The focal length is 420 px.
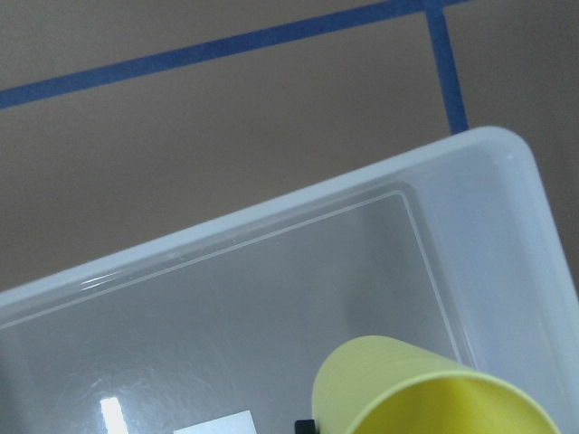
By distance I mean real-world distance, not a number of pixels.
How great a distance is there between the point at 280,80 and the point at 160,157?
78mm

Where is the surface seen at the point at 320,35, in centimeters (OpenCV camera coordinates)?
(1.7, -10.0, 22.9)

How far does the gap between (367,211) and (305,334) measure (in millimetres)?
77

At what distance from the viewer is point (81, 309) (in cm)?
23.4

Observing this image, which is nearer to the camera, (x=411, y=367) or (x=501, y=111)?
(x=411, y=367)

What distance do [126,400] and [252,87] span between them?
187mm

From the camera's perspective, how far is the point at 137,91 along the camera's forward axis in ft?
0.759

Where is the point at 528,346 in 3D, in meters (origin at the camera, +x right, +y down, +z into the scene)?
(0.129, 0.069, 0.226)

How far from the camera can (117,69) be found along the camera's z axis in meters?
0.231

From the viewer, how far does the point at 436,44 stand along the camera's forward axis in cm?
22.8

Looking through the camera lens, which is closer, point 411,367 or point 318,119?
point 411,367

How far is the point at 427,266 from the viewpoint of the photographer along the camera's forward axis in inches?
9.14

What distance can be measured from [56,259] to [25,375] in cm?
6.6

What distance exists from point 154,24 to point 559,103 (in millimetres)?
225

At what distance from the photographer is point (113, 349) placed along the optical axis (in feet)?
0.769

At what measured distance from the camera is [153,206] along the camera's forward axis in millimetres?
233

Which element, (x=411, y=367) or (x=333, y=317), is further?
(x=333, y=317)

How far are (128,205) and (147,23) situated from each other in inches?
3.96

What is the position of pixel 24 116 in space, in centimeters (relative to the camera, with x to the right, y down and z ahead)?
(-14.7, -5.7, 23.3)

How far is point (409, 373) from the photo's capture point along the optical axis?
0.601 feet

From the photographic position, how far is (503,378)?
0.232 meters
